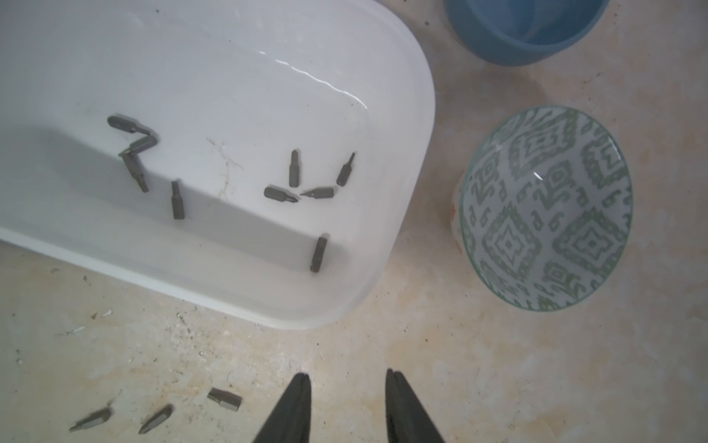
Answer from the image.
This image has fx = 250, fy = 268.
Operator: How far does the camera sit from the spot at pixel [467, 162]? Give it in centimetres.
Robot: 20.3 cm.
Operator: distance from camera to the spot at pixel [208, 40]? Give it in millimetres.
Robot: 173 mm.
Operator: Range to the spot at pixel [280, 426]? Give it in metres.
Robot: 0.066 m.
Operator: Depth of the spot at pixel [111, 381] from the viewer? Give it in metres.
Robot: 0.180 m.
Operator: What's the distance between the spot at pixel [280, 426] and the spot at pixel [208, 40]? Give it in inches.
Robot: 8.6 in.
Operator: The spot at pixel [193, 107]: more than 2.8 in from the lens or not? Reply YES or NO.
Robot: YES.
